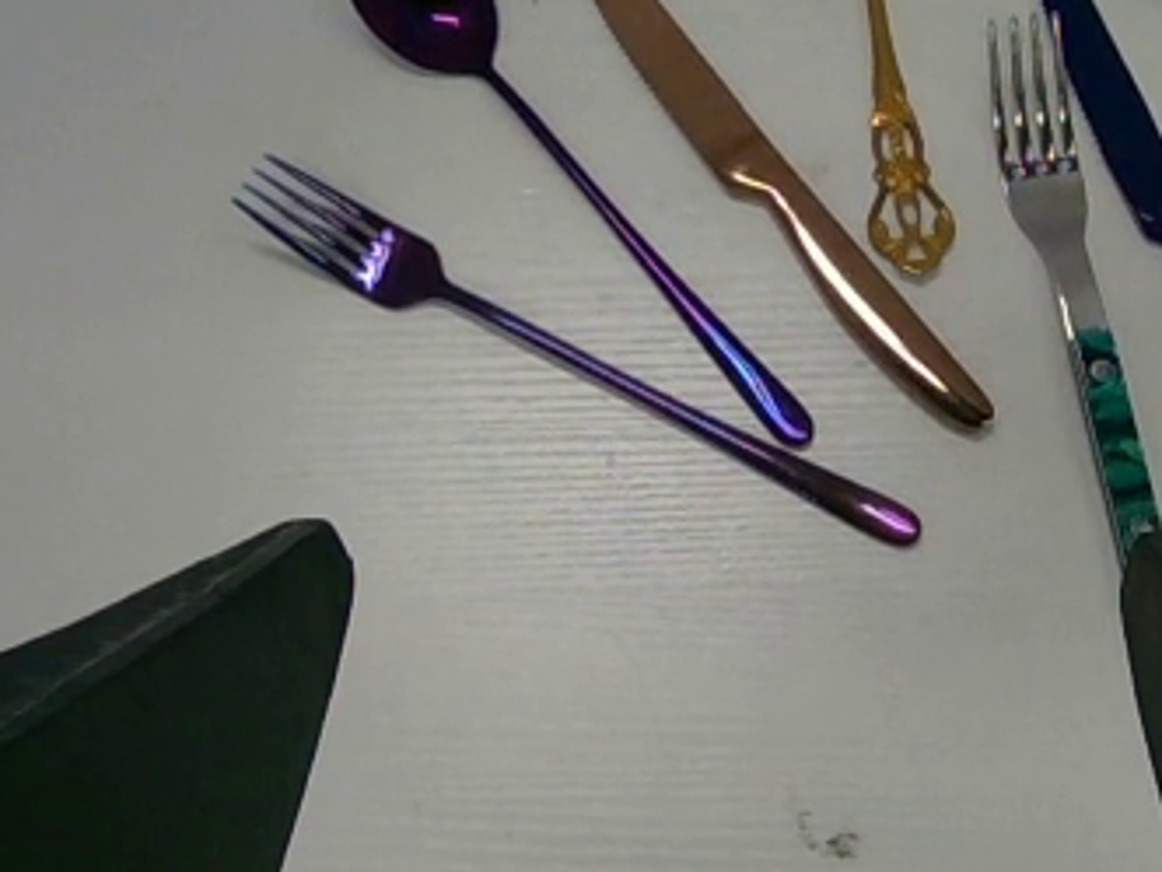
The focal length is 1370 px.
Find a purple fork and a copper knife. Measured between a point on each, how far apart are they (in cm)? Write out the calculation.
Purple fork: at (302, 211), depth ~ 40.0 cm
Copper knife: at (715, 124), depth ~ 41.2 cm
Gap across the image ~ 12.4 cm
Depth gap = 41.2 - 40.0 = 1.2 cm
Distance = sqrt(gap across the image**2 + depth gap**2) = sqrt(12.4**2 + 1.2**2) = 12.5 cm
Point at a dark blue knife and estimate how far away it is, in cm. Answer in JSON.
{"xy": [1160, 201], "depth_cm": 40.4}
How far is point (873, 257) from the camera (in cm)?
40.2
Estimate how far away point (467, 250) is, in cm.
40.1
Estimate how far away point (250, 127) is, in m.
0.413
